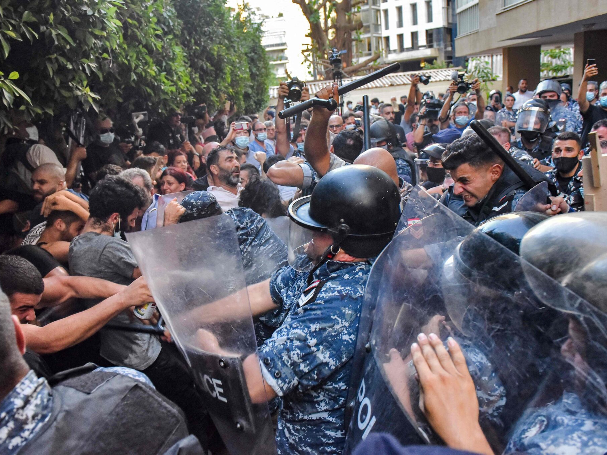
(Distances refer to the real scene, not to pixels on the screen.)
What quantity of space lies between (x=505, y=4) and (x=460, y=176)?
1482 cm

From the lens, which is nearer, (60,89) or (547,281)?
(547,281)

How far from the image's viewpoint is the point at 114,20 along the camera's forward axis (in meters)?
4.90

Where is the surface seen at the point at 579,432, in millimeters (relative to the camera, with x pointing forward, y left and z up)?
(1108, -595, -441)

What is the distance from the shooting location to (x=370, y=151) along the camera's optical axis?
3576mm

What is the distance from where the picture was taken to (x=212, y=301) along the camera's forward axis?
1.82 meters

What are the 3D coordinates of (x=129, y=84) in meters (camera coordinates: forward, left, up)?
(6.44, 2.20, 1.81)

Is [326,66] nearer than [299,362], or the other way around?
[299,362]

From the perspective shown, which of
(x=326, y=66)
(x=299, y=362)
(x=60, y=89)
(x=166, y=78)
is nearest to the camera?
(x=299, y=362)

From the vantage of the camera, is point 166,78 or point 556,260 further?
point 166,78

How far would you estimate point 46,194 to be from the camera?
14.9 feet

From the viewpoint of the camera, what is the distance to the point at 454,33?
4433cm

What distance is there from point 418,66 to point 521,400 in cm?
5763

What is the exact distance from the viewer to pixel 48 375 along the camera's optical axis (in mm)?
2190

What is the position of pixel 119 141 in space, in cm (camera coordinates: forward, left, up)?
(762, 275, 128)

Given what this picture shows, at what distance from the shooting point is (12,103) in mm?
4246

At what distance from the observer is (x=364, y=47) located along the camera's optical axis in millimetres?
58652

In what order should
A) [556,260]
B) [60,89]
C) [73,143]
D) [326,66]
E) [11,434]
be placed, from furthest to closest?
[326,66]
[73,143]
[60,89]
[556,260]
[11,434]

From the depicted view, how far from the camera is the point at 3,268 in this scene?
7.38 ft

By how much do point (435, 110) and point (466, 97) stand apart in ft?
15.7

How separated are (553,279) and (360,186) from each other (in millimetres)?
847

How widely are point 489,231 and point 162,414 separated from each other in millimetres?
1226

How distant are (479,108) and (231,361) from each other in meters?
8.35
